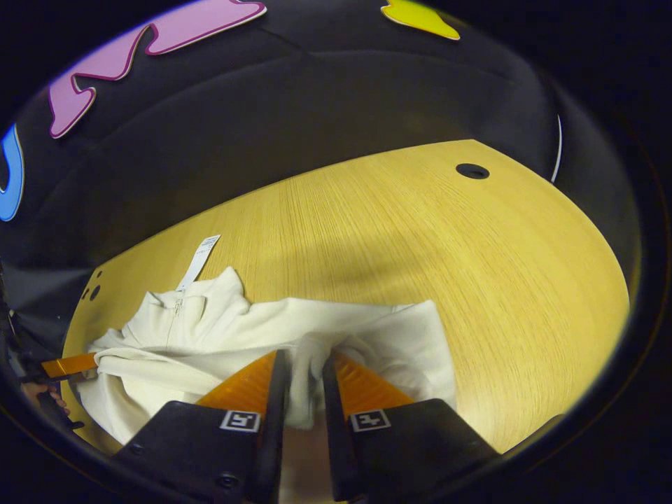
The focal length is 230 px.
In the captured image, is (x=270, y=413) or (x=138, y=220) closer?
(x=270, y=413)

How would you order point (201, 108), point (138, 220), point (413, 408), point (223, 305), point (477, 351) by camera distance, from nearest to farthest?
point (413, 408) → point (477, 351) → point (223, 305) → point (201, 108) → point (138, 220)

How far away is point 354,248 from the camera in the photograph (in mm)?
241

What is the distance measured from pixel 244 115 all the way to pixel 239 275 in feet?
0.95

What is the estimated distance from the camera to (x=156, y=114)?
0.689 feet

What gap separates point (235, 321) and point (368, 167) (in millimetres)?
341

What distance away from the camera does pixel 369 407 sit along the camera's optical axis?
0.238ft

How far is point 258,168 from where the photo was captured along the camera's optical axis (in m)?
0.37

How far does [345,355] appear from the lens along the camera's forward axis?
5.24 inches

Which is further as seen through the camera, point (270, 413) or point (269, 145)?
point (269, 145)

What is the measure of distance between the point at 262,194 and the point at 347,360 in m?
0.35

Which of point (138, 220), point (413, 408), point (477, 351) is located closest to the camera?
point (413, 408)

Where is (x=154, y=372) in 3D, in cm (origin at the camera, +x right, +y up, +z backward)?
(-17.1, -13.5, -13.4)

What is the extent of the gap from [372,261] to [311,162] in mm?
274

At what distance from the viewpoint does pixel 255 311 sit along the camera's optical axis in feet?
0.59

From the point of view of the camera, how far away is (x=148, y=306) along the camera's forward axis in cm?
21.0

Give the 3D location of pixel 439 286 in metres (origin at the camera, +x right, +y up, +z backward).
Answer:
(0.094, -0.034, -0.185)

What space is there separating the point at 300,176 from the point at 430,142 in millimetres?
302

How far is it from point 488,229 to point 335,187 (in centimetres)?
23.3

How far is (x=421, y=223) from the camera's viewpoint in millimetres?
247

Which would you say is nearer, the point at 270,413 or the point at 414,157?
the point at 270,413

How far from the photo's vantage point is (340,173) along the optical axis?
1.220 ft

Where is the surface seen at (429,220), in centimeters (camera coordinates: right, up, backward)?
(11.1, 4.2, -24.8)
